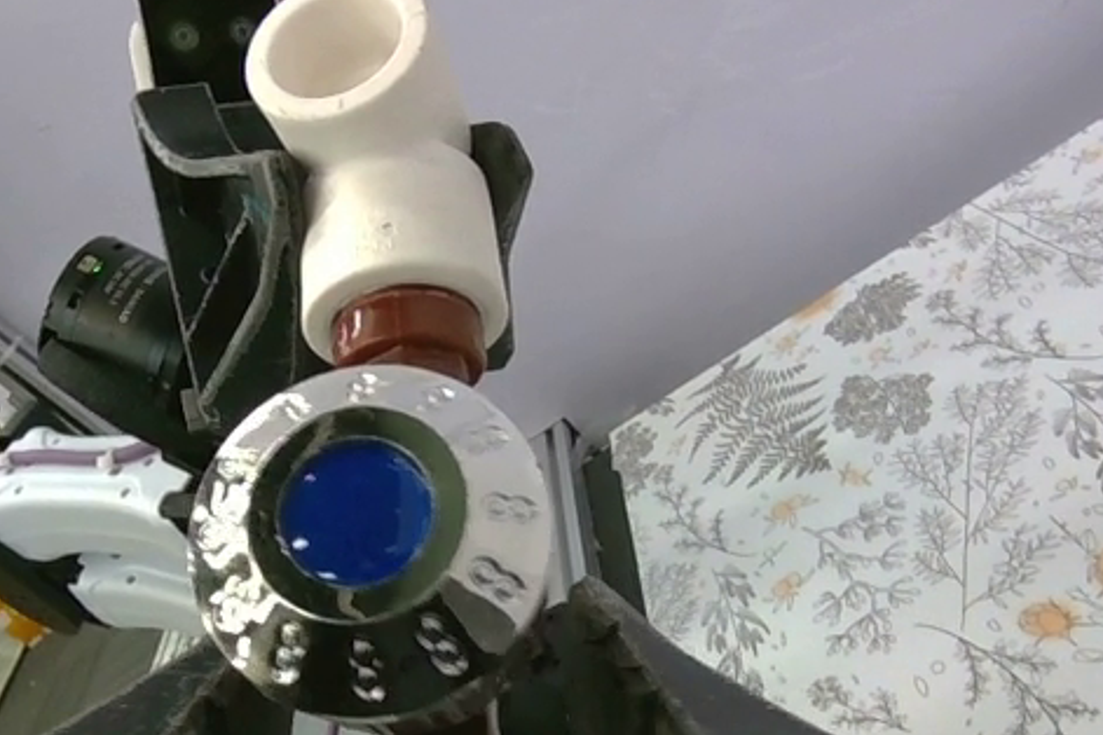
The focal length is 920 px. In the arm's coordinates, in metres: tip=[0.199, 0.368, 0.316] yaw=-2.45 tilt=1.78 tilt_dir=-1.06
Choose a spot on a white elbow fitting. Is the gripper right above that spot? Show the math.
White elbow fitting: at (352, 87)
Where the gripper would land: below the picture
Offset right in the picture ≈ 0.028 m
Offset up in the picture ≈ 0.075 m
Picture right, in the arm's axes = (cos(yaw), sin(yaw)) = (cos(-2.45), sin(-2.45)) = (-0.770, -0.638)
Picture up, in the arm's axes = (-sin(yaw), cos(yaw)) = (0.638, -0.770)
Move = offset right * picture right + offset up * picture up = 0.028 * (-0.770, -0.638) + 0.075 * (0.638, -0.770) = (0.026, -0.076) m
Goal = tip + move = (0.199, 0.368) + (0.026, -0.076) = (0.225, 0.292) m
Distance to move = sqrt(0.026^2 + (-0.076)^2) = 0.080 m
Lined up (within 0.02 m)? 0.080 >= 0.02, so no
